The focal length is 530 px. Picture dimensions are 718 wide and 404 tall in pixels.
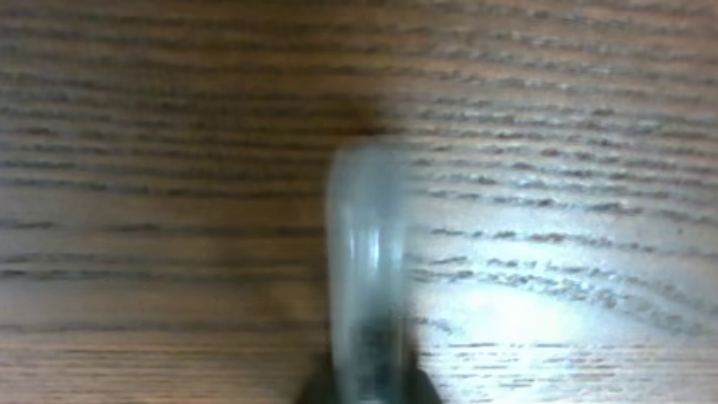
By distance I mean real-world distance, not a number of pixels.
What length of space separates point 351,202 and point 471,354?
39mm

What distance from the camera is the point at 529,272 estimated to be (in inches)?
3.54

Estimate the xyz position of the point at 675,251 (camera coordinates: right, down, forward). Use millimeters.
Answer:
(55, 9, 90)

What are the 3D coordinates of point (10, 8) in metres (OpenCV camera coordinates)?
(-0.044, -0.025, 0.067)

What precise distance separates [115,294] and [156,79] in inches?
1.47

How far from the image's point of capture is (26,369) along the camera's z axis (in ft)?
0.304

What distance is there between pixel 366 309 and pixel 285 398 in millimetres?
26

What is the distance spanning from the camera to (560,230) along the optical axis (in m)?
0.087

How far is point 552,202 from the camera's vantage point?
3.33 inches

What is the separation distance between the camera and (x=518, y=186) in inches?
3.26

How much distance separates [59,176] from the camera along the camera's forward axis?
0.077 meters

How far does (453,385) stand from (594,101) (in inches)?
2.29

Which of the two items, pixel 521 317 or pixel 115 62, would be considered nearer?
pixel 115 62

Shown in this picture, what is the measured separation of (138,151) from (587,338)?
0.278 ft

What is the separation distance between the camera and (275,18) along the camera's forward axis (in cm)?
6.9

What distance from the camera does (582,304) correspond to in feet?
0.308

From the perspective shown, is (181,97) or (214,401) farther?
(214,401)

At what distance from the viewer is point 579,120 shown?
0.079m

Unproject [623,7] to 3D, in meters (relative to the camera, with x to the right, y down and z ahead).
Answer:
(0.037, -0.027, 0.071)

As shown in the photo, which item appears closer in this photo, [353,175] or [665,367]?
[353,175]
